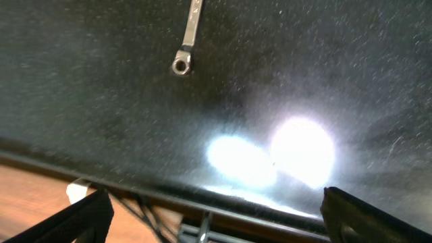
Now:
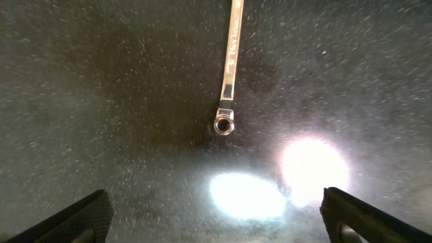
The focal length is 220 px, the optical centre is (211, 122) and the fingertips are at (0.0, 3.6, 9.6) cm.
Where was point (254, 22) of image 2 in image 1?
out of view
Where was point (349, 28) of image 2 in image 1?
out of view
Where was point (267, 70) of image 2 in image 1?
[227, 23]
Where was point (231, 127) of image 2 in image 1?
[186, 68]
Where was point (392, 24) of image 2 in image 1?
out of view
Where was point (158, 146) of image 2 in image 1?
[127, 79]
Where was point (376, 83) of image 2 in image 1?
[323, 46]
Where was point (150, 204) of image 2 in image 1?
[117, 127]
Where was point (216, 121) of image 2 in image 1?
[174, 61]
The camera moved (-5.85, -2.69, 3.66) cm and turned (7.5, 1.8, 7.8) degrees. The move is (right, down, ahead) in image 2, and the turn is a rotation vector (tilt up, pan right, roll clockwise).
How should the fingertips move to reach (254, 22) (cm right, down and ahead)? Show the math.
In image 1: out of view, so can't triangulate
Depth ≈ 21.9 cm
Right of the camera = (x - centre x) * depth / focal length = (254 - 211) * 21.9 / 220 = 4.3 cm
Down from the camera = (y - centre y) * depth / focal length = (22 - 122) * 21.9 / 220 = -10.0 cm
From the fingertips = (right, down, depth) - fingertips = (4.3, -10.0, 21.9) - (0.0, 3.6, 9.6) = (4.3, -13.6, 12.3) cm
Between the fingers? no
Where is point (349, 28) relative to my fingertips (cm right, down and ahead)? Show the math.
In image 1: out of view, so can't triangulate
Depth ≈ 21.3 cm
Right of the camera ≈ 13.6 cm
Down from the camera ≈ -9.2 cm
From the fingertips = (right, down, depth) - fingertips = (13.6, -9.2, 21.3) - (0.0, 3.6, 9.6) = (13.6, -12.8, 11.7) cm
Between the fingers? no
